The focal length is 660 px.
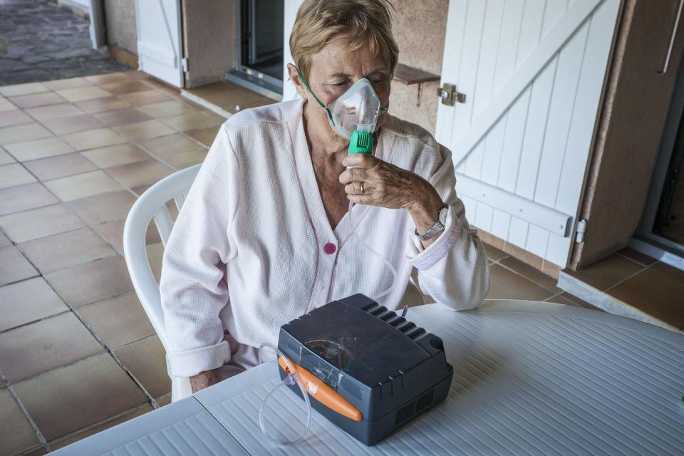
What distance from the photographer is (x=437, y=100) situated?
3322 millimetres

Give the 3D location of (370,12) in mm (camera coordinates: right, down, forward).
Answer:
(55, -422, 1286)

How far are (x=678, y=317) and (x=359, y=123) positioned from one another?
1965 millimetres

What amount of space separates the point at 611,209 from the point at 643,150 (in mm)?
282

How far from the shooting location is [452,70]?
10.1ft

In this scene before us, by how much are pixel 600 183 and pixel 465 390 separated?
190cm

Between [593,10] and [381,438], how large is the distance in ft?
6.74

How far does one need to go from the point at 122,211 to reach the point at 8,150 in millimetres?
1194

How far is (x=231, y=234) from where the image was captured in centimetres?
133

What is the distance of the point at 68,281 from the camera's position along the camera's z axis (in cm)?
282

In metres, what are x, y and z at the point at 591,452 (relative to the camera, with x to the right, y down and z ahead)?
(0.37, 0.33, 0.97)

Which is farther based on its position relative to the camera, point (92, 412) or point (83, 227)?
point (83, 227)

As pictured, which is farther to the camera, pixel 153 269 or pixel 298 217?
pixel 153 269

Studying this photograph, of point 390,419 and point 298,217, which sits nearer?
point 390,419

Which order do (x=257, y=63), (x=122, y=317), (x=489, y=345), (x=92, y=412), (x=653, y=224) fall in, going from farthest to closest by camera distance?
(x=257, y=63)
(x=653, y=224)
(x=122, y=317)
(x=92, y=412)
(x=489, y=345)

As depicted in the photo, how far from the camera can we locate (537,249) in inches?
117

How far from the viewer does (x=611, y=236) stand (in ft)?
9.80

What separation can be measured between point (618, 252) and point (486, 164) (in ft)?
2.47

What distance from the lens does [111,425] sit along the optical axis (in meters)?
2.04

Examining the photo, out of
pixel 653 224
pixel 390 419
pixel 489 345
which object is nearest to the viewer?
pixel 390 419

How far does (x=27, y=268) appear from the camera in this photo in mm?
2896

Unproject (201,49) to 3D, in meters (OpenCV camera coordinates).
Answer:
(-1.12, -1.43, 5.25)

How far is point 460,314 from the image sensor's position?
1318 millimetres
